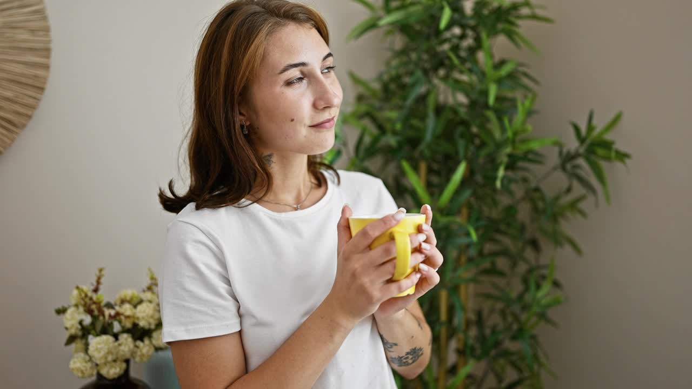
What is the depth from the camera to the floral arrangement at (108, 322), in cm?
137.9
